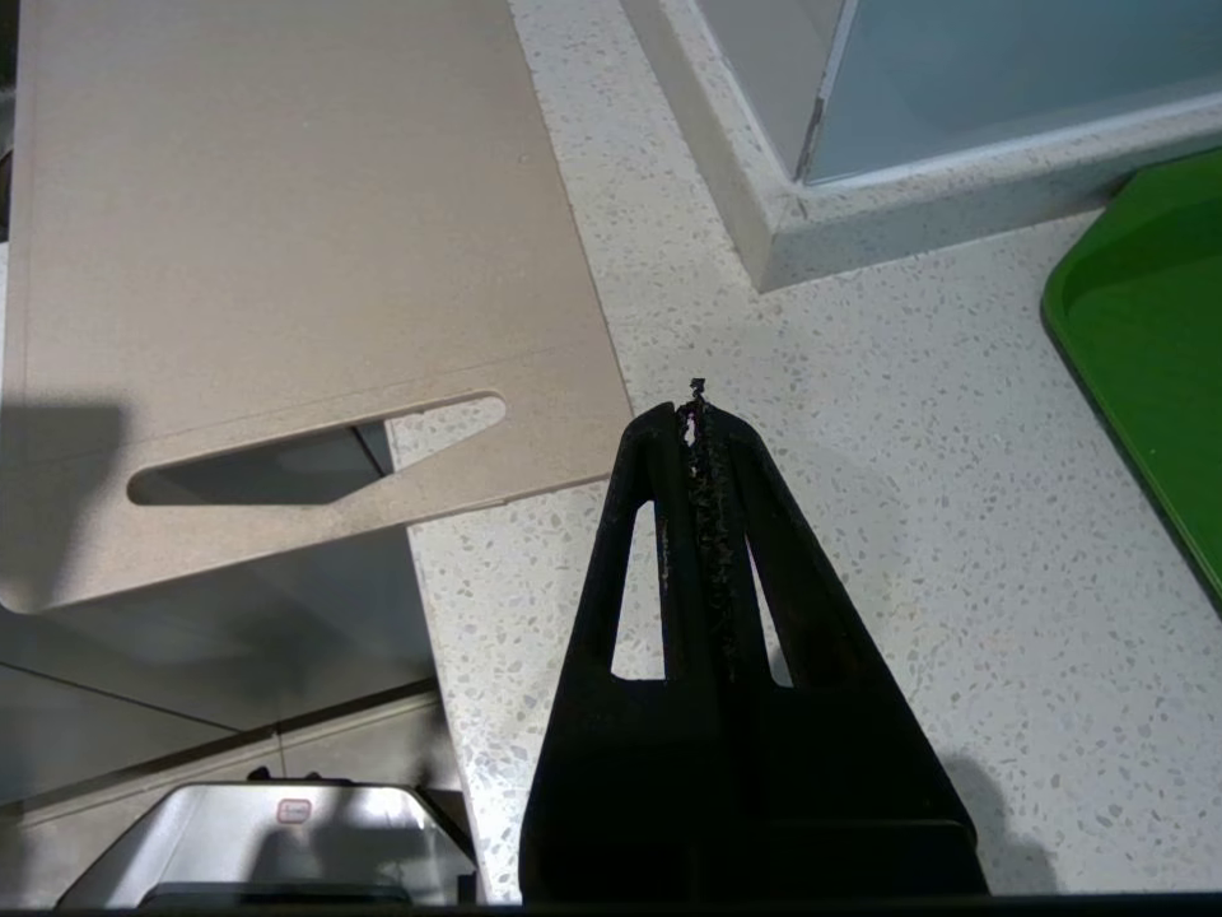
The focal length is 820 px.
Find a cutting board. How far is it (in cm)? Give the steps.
Position in the image: (298, 269)
Endpoints: (8, 306), (598, 306)
Span in the image = 598 − 8 = 590 px
Physical span ≈ 24.0 cm
Distance from the camera = focal length × physical span / span in the image = 820 × 24.0 / 590 = 33.4 cm
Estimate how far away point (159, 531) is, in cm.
30.2
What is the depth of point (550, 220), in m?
0.350
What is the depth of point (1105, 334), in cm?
34.4
